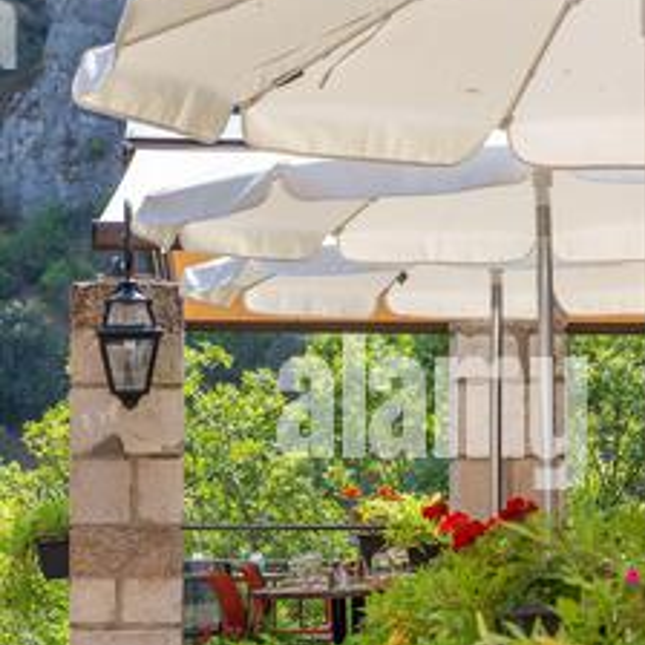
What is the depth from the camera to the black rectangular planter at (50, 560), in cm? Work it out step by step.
Edges: (52, 536), (52, 580)
Real size across the line of sight ≈ 20.8 cm
Apparent size = 580 - 536 = 44 px
Focal length ≈ 2130 px
Distance = focal length · real size / apparent size = 2130 · 20.8 / 44 = 1006.9 cm
